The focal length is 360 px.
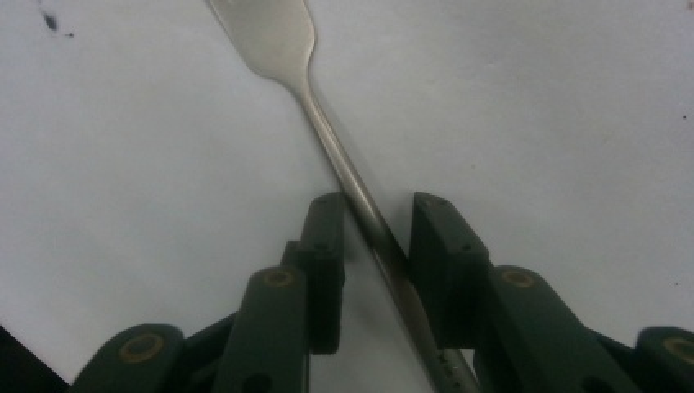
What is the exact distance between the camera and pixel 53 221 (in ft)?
0.364

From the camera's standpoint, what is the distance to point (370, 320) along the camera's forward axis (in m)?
0.115

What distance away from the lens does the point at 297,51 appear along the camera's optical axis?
0.104 metres

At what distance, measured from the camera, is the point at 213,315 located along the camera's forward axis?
11.6 centimetres

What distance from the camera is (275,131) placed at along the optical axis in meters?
0.108

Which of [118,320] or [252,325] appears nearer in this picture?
[252,325]

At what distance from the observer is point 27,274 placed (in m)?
0.113

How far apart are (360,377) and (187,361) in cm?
7.5

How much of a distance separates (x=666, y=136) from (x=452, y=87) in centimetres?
6.8

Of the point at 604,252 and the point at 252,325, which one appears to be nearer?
the point at 252,325

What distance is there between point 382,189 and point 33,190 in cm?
10.8

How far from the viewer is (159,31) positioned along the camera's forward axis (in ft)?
0.339

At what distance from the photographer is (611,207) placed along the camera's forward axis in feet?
0.364

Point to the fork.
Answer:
[347, 176]

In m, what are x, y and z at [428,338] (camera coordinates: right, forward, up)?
(0.022, 0.096, -0.038)

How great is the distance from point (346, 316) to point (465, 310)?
5.3 centimetres

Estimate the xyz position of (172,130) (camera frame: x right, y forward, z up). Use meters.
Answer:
(-0.053, 0.107, 0.020)

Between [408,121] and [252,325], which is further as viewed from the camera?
[408,121]
